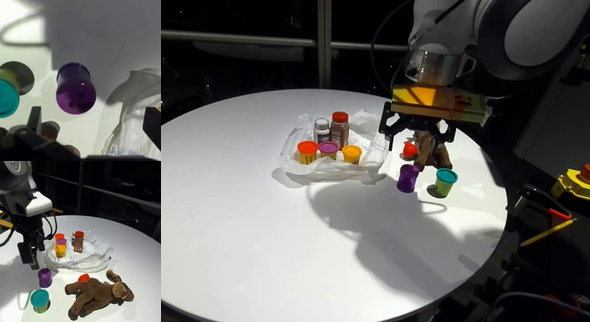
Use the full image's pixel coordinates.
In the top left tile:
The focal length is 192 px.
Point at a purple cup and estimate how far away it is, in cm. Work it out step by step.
Location: (75, 94)
Edge pixels: (57, 88), (95, 88)
Size in pixels = 95 − 57 = 38 px
True size ≈ 4.2 cm
Distance from the camera = focal length × true size / size in pixels = 192 × 4.2 / 38 = 21.2 cm
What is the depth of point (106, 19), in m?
0.229
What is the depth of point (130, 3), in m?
0.221
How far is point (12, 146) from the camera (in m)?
0.111
